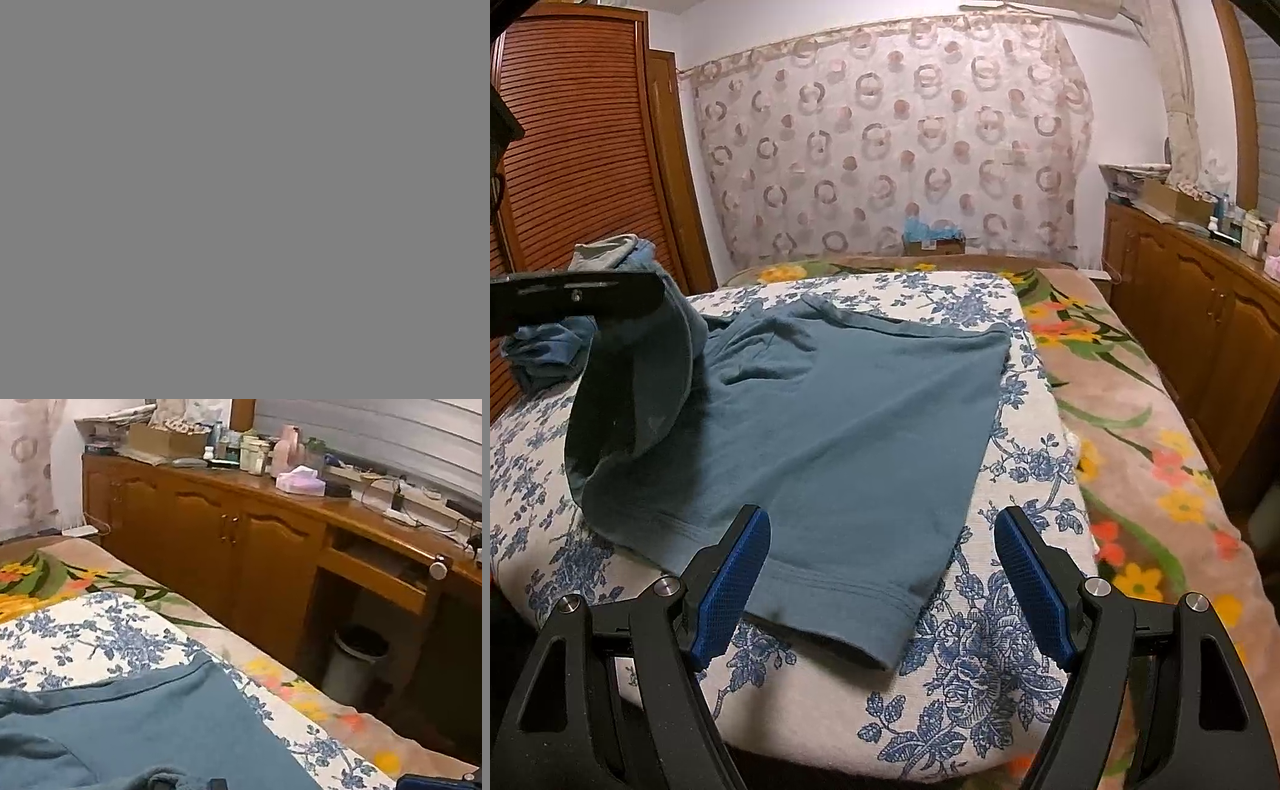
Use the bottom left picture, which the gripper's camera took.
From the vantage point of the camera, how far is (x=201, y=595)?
5.703 ft

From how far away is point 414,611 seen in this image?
1.135m

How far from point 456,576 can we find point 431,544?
26.65 inches

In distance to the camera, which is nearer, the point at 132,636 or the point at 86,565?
the point at 132,636

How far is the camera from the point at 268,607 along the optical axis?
1.518 metres

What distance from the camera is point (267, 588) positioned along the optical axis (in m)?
1.498

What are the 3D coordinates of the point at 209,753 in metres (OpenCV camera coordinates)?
(-0.022, 0.114, 0.269)

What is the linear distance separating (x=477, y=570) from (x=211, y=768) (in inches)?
43.68

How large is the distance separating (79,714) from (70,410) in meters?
2.105

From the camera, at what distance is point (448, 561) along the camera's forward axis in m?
0.621

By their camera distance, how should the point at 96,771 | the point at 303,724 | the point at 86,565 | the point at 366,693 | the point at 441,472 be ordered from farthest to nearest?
the point at 366,693
the point at 441,472
the point at 86,565
the point at 303,724
the point at 96,771

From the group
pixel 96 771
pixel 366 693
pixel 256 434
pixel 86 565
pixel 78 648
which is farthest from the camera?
pixel 256 434

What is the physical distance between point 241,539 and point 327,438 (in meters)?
0.656

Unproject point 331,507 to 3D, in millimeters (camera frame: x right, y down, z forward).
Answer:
(315, -318, 1362)

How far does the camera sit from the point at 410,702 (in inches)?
31.71

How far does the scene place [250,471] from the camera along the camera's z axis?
1745 mm

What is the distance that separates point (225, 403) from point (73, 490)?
3.128 ft

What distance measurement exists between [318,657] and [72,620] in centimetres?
130.6

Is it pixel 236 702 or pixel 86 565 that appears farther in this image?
pixel 86 565

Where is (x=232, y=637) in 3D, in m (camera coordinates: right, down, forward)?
(-0.021, 0.102, 0.937)

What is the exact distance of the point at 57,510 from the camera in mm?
2037

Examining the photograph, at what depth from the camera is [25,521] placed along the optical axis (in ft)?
6.180

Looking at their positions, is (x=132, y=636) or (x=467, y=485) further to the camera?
(x=467, y=485)
